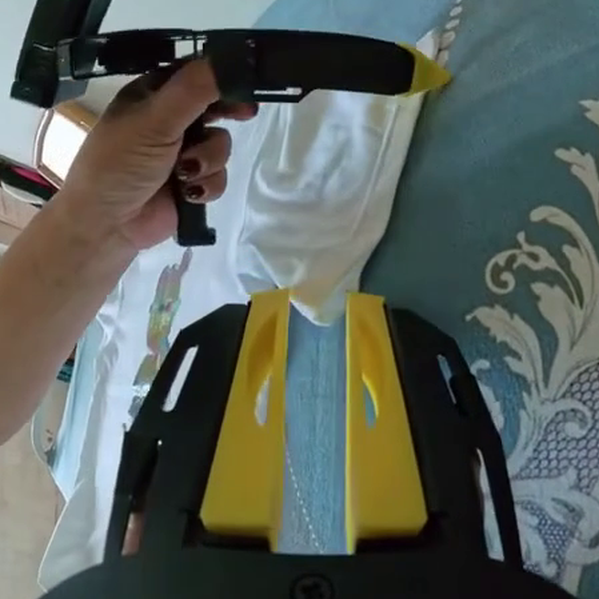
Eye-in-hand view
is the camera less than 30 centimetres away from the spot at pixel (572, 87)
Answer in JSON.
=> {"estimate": true}
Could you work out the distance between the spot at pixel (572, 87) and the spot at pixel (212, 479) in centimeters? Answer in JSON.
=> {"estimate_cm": 25}
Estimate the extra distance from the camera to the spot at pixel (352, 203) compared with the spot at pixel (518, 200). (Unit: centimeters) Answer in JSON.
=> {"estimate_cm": 11}
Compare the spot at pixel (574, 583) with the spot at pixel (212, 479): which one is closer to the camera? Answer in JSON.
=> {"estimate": "spot at pixel (212, 479)"}
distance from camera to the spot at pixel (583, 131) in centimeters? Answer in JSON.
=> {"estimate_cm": 15}
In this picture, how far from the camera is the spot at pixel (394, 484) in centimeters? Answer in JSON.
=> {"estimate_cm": 6}
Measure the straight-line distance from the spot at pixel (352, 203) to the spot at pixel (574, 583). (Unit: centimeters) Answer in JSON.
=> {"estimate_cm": 27}
